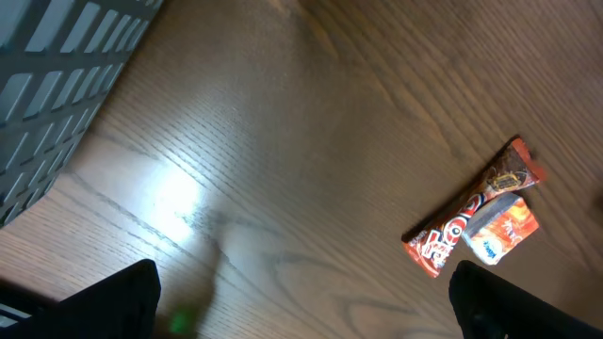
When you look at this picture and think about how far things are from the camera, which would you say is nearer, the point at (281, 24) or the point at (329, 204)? Closer: the point at (281, 24)
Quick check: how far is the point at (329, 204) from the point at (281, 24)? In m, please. Around 0.188 metres.
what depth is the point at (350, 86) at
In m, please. 0.303 metres from the camera.
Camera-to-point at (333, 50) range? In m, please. That's 0.291 metres.
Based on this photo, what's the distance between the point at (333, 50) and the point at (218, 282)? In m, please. 0.281 metres or so.
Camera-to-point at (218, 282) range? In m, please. It's 0.351 metres away.
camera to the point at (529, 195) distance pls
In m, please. The camera is 0.368 metres from the point at (529, 195).
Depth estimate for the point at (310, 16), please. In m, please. The point at (310, 16) sits about 0.279 metres away.
